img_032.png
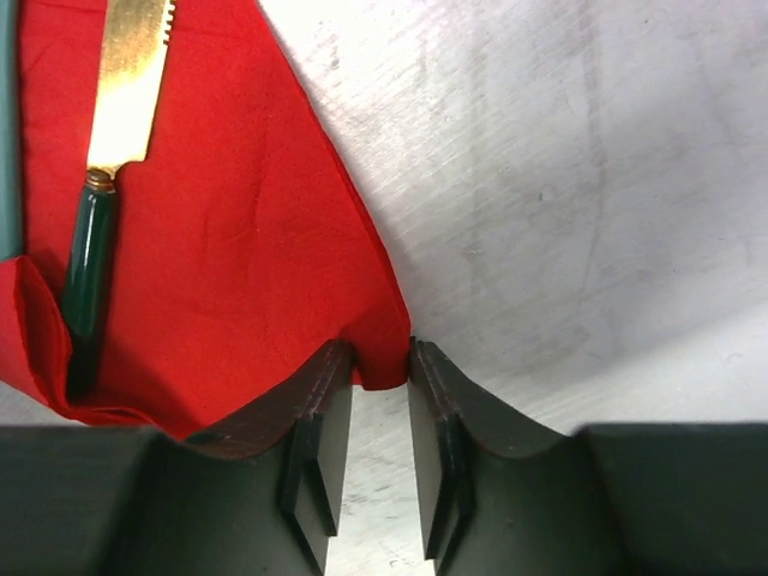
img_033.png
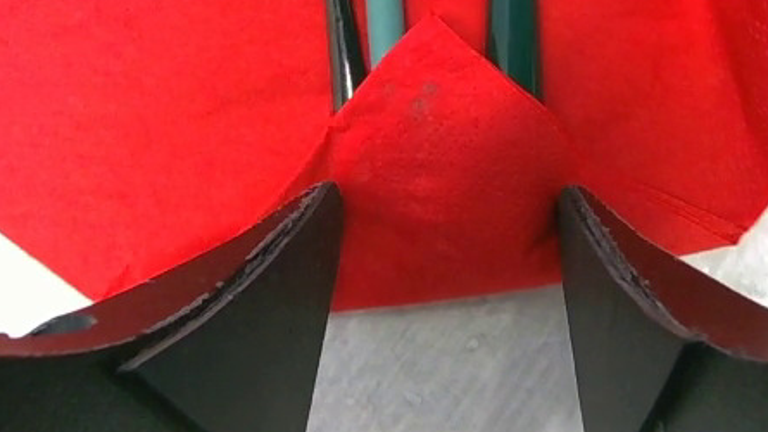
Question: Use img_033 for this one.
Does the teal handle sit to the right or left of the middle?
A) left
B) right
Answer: B

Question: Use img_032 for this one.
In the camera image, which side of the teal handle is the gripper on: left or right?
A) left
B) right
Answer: B

